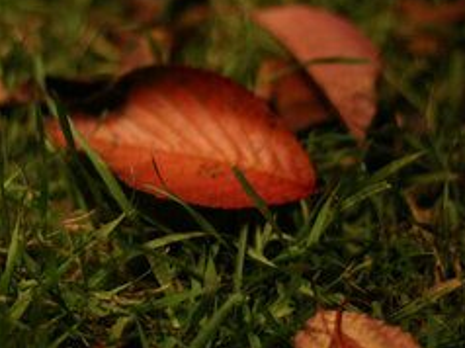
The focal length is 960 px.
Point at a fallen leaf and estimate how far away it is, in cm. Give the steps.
Location: (194, 139)
Edge pixels: (51, 124), (313, 171)
Span in pixels = sqrt((313 - 51)^2 + (171 - 124)^2) = 266 px
Actual span: about 7.6 cm
Depth = focal length * actual span / span in pixels = 960 * 7.6 / 266 = 27.4 cm
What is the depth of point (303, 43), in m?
0.31
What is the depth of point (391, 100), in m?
0.31
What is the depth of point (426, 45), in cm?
33.3
